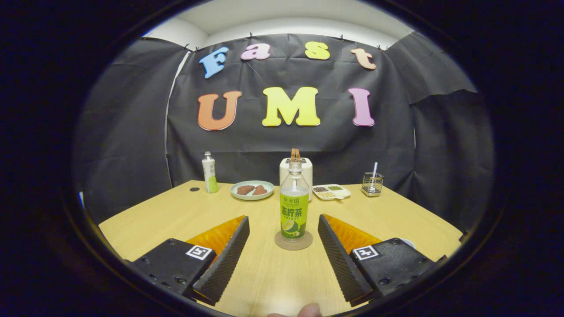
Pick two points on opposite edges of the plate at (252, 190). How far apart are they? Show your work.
Actual size: about 19.8 cm
Edge pixels: (230, 190), (273, 190)
Size in the image = 273 - 230 = 43 px
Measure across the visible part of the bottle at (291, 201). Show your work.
Actual size: about 5.7 cm
Edge pixels: (280, 201), (308, 201)
Size in the image = 308 - 280 = 28 px
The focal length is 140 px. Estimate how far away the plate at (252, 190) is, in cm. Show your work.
Depth = focal length * actual size / size in the image = 140 * 19.8 / 43 = 64.5 cm
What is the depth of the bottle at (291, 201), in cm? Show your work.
Depth = focal length * actual size / size in the image = 140 * 5.7 / 28 = 28.5 cm
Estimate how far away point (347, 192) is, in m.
0.562
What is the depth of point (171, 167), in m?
0.761
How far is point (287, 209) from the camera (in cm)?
27.6
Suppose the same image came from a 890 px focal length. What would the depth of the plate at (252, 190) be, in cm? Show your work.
Depth = focal length * actual size / size in the image = 890 * 19.8 / 43 = 409.8 cm
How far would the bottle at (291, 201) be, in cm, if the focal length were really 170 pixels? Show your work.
Depth = focal length * actual size / size in the image = 170 * 5.7 / 28 = 34.6 cm
